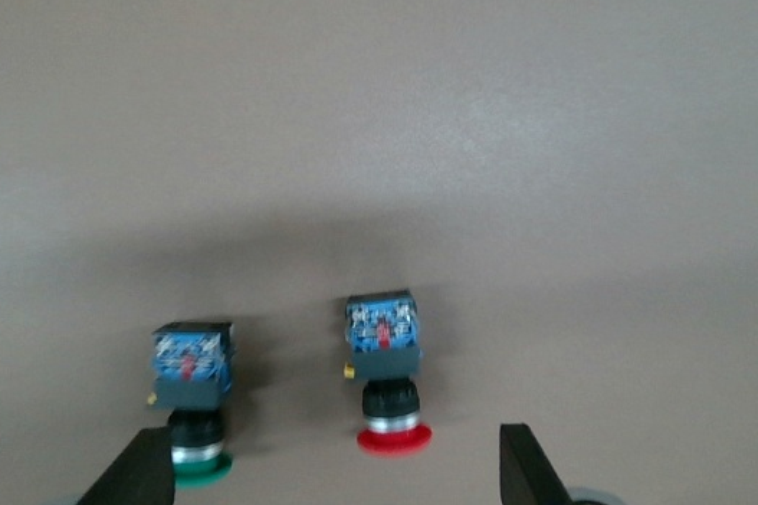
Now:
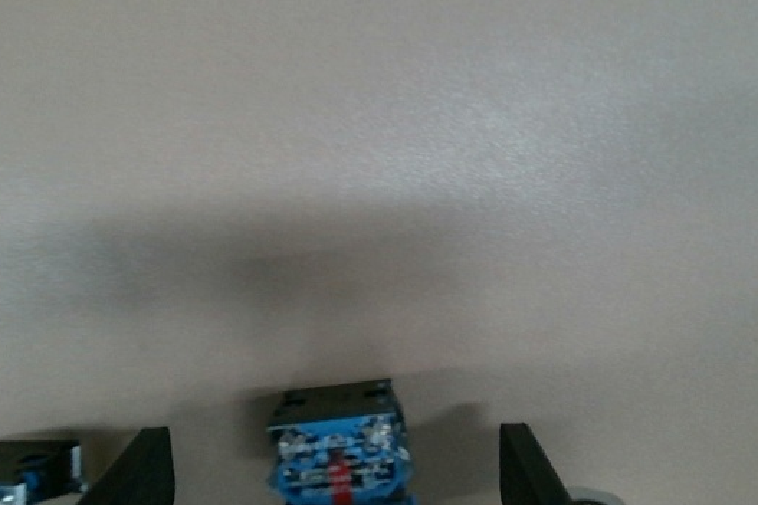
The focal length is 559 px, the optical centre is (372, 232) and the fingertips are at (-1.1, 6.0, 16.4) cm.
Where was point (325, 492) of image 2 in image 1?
[376, 340]
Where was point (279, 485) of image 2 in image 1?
[352, 336]
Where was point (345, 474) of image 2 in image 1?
[386, 330]
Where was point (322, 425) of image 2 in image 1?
[374, 305]
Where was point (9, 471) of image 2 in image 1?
[206, 330]
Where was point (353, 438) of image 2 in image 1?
[390, 312]
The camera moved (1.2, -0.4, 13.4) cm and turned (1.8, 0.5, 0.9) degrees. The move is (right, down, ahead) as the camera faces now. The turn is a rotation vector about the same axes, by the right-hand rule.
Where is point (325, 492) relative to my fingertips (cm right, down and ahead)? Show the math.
In image 1: (376, 340)
Lens distortion: small
Corrected for the turn = (376, 340) rotated by (-1.8, -0.5, -0.9) degrees = (373, 358)
Parallax in y = 358 − 492 = -134 px
Pixels from centre = 358 − 232 = 126 px
Depth = (focal length × move down − pixels from centre × move ahead) ÷ parallax = (559 × (-0.4) − 126 × 13.4) ÷ (-134) = (-223.6 − 1688.4) ÷ (-134) = -1912 ÷ (-134) = 14.3 cm
Right of the camera = (x − centre x) × depth ÷ focal length = (325 − 372) × 14.3 ÷ 559 = -1.2 cm
Down from the camera = (y − centre y) × depth ÷ focal length = (492 − 232) × 14.3 ÷ 559 = 6.7 cm
From the fingertips = (right, down, depth) − fingertips = (-1.2, 6.7, 14.3) − (-1.1, 6.0, 16.4) = (-0.1, 0.7, -2.1) cm
Between the fingers? yes
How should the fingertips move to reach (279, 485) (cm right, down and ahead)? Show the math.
In image 1: (352, 336)
Lens distortion: small
Corrected for the turn = (352, 336) rotated by (-1.8, -0.5, -0.9) degrees = (349, 355)
Parallax in y = 355 − 485 = -130 px
Pixels from centre = 355 − 232 = 123 px
Depth = (focal length × move down − pixels from centre × move ahead) ÷ parallax = (559 × (-0.4) − 123 × 13.4) ÷ (-130) = (-223.6 − 1648.2) ÷ (-130) = -1871.8 ÷ (-130) = 14.4 cm
Right of the camera = (x − centre x) × depth ÷ focal length = (279 − 372) × 14.4 ÷ 559 = -2.4 cm
Down from the camera = (y − centre y) × depth ÷ focal length = (485 − 232) × 14.4 ÷ 559 = 6.5 cm
From the fingertips = (right, down, depth) − fingertips = (-2.4, 6.5, 14.4) − (-1.1, 6.0, 16.4) = (-1.3, 0.5, -2.0) cm
Between the fingers? yes
